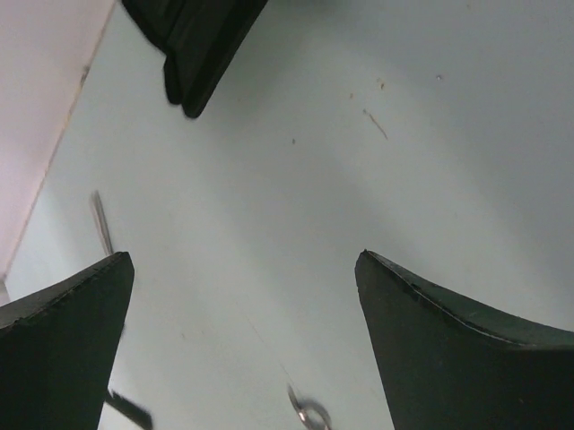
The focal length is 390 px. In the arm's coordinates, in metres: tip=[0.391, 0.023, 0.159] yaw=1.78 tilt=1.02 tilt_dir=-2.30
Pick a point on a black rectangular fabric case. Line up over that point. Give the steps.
Black rectangular fabric case: at (197, 36)
Going straight down, the gripper lands at: (397, 223)
Offset right in the picture ≈ -0.153 m
Offset up in the picture ≈ 0.142 m
Picture right, in the arm's axes = (cos(yaw), sin(yaw)) = (cos(1.78), sin(1.78)) = (-0.208, 0.978)
Picture up, in the arm's axes = (-sin(yaw), cos(yaw)) = (-0.978, -0.208)
Move = offset right × picture right + offset up × picture up = -0.153 × (-0.208, 0.978) + 0.142 × (-0.978, -0.208) = (-0.107, -0.179) m
New position = tip + move = (0.391, 0.023) + (-0.107, -0.179) = (0.284, -0.156) m
Length of the move = √((-0.107)² + (-0.179)²) = 0.209 m
Lined up before the move (within 0.02 m)? 0.209 ≥ 0.02, so no
